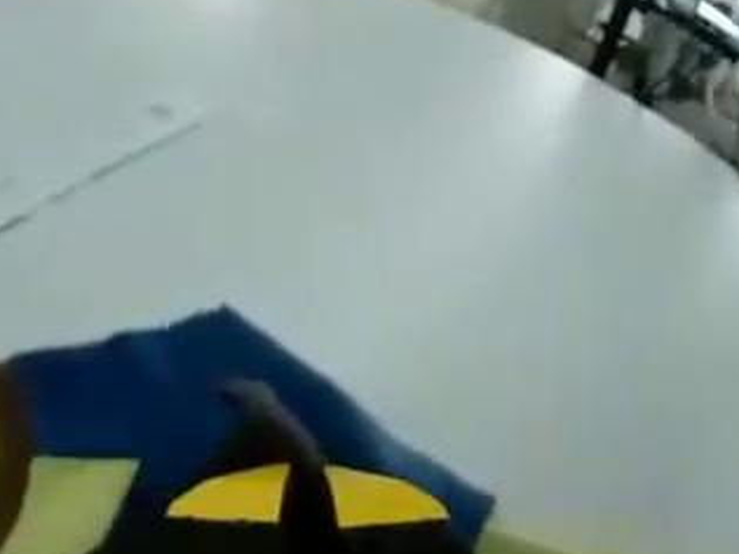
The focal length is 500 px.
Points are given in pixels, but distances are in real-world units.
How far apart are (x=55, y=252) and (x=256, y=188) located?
0.13m

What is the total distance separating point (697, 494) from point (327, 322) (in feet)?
0.75

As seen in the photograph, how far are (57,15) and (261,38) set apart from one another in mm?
261

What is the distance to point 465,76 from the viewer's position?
46.9 centimetres

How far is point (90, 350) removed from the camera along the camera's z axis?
19.3cm

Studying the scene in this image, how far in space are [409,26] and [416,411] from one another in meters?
0.48

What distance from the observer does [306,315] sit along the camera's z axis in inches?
9.48

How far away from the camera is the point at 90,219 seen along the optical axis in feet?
0.82

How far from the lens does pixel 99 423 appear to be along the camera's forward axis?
6.90 inches

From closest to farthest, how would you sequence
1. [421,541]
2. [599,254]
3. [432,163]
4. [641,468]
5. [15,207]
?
[421,541]
[641,468]
[15,207]
[599,254]
[432,163]

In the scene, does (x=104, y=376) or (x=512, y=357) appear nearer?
(x=104, y=376)

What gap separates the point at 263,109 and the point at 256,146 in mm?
50

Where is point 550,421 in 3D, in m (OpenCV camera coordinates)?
(0.090, 0.071, 0.228)

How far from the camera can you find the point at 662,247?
0.35 m

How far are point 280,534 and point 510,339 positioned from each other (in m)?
0.20

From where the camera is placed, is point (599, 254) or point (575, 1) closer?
point (599, 254)

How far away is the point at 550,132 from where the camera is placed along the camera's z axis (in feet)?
1.40

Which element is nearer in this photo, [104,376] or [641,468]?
[104,376]

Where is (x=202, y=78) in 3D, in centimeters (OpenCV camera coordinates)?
(-13.5, -16.5, 37.4)

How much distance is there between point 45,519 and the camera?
5.68 inches

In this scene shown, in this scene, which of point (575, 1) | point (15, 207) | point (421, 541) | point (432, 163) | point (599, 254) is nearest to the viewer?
point (421, 541)

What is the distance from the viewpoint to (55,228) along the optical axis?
241 mm

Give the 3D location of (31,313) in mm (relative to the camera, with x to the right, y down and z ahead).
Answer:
(-164, 19, 203)
